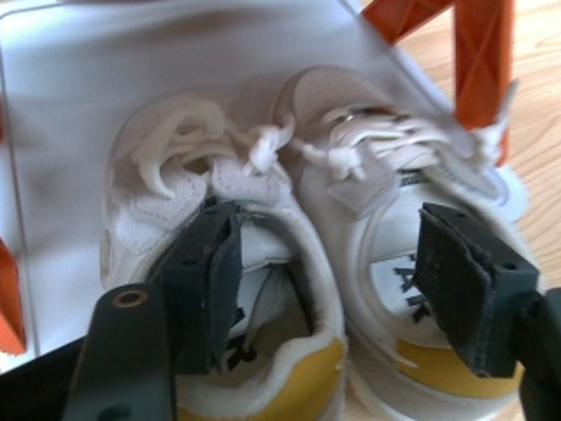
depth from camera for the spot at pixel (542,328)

about 6.1 cm

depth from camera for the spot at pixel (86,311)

about 15.5 cm

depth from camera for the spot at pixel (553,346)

about 5.7 cm

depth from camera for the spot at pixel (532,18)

about 29.5 cm

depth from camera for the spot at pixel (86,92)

about 21.8 cm

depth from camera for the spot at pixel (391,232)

about 10.2 cm

